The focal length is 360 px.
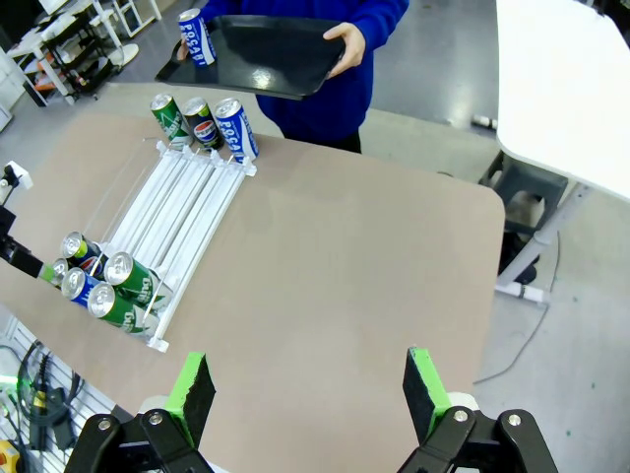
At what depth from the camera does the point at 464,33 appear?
88.10 inches

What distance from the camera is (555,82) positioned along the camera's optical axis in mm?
731

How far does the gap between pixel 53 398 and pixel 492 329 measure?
1478 millimetres

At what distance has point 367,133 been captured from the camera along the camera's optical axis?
1.845 metres

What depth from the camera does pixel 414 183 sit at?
62.8cm

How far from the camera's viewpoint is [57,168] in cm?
79.0

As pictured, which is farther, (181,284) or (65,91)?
(65,91)

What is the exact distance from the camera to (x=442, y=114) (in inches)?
73.20

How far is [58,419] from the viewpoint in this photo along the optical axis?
62.3 cm

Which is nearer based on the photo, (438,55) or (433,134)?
(433,134)

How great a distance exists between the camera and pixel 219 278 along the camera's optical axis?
0.587 metres

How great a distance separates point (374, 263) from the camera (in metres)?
0.569

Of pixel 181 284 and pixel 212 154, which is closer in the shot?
pixel 181 284

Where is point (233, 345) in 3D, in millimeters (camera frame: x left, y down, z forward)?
(128, 158, 534)

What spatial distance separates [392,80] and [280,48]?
1.659 meters

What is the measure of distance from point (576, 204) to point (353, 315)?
719 mm

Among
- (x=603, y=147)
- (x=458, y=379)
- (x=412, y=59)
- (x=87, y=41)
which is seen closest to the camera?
(x=458, y=379)

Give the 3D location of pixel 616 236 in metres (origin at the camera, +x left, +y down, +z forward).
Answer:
(-1.529, -0.041, 1.353)

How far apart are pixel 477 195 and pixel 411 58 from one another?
193.5 cm

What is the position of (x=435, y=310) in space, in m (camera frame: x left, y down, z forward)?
(-0.184, 0.102, 0.523)

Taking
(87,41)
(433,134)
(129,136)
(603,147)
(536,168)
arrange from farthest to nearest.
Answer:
1. (87,41)
2. (433,134)
3. (536,168)
4. (129,136)
5. (603,147)

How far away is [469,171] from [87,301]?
1.709 m

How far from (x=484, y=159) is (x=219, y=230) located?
156.1 centimetres
